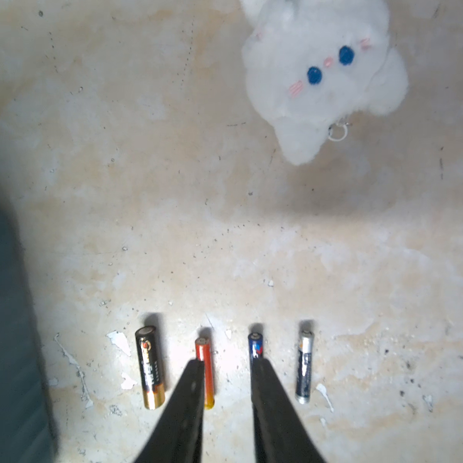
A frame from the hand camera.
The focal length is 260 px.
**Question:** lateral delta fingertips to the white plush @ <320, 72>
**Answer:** It's 4.2 cm right.

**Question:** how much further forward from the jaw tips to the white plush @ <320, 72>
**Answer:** 7.4 cm in the pointing direction.

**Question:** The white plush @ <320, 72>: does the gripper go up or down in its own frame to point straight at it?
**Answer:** Move up.

